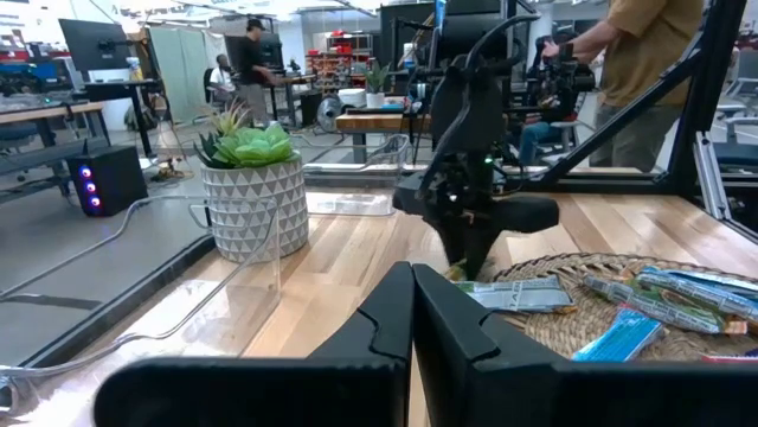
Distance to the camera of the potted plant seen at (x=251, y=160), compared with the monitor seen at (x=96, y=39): closer.
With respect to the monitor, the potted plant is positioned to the right in the frame.
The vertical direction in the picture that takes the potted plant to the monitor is up.
